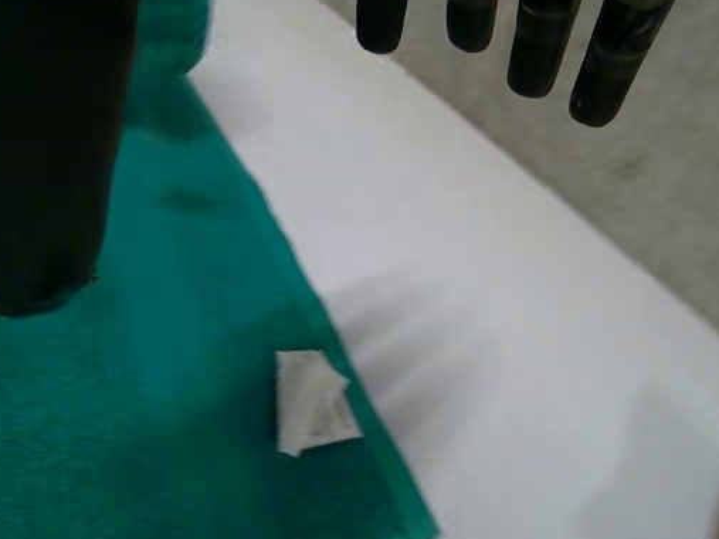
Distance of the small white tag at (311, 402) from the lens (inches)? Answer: Around 10.2 inches.
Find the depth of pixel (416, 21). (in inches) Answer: Estimated at 27.0 inches.
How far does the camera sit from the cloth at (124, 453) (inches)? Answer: Estimated at 8.1 inches.
